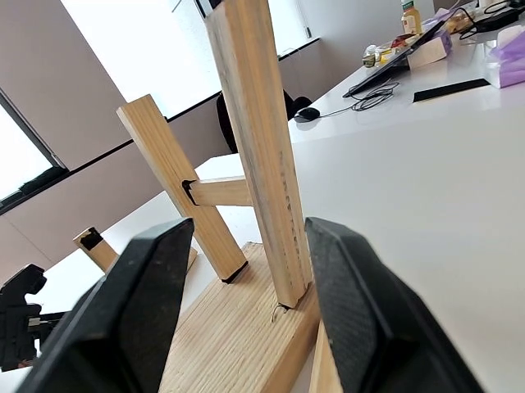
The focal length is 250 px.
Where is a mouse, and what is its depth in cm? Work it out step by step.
Location: (307, 115)
Edge pixels: (295, 119), (318, 111)
Span in the image = √((318 - 295)² + (119 - 111)²) = 24 px
Physical span ≈ 8.3 cm
Depth = focal length · physical span / span in the image = 250 · 8.3 / 24 = 86.5 cm
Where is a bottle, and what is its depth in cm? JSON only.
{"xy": [411, 20], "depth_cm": 100.5}
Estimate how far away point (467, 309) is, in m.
0.177
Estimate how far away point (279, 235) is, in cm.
18.0
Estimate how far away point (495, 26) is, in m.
0.741
